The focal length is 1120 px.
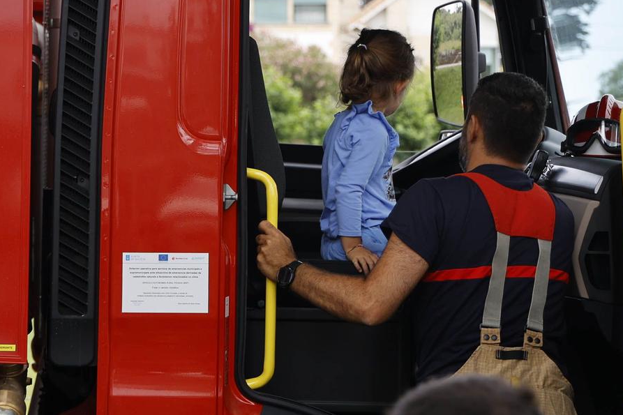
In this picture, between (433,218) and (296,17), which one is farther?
(296,17)

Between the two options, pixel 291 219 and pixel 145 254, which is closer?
pixel 145 254

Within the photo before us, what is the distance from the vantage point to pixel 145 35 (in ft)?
9.21

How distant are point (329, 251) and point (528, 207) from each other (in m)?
0.64

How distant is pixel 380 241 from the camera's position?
130 inches

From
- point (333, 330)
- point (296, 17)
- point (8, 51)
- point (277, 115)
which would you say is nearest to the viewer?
point (8, 51)

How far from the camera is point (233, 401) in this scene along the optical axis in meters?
2.91

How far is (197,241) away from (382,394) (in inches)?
32.6

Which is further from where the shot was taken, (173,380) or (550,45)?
(550,45)

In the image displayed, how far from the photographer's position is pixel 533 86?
323 cm

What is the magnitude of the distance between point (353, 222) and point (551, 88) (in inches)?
59.0

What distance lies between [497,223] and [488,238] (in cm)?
5

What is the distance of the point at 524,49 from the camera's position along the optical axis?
4.53 m

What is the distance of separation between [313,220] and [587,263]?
1.51 m

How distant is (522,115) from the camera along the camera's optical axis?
318 centimetres

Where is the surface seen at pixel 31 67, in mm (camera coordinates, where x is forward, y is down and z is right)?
(2779, -355, -710)

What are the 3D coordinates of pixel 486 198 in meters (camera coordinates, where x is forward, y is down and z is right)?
(3.10, -0.03, 0.48)

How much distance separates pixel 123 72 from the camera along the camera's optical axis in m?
2.79

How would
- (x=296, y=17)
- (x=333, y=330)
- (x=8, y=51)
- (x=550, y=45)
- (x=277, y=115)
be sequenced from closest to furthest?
(x=8, y=51) < (x=333, y=330) < (x=550, y=45) < (x=277, y=115) < (x=296, y=17)

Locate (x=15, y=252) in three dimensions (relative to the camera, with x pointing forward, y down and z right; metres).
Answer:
(2.76, 0.11, -0.74)

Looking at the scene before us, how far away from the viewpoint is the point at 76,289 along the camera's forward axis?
2846 millimetres

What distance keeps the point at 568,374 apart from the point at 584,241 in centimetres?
45

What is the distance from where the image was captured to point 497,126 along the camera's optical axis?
3.20 meters
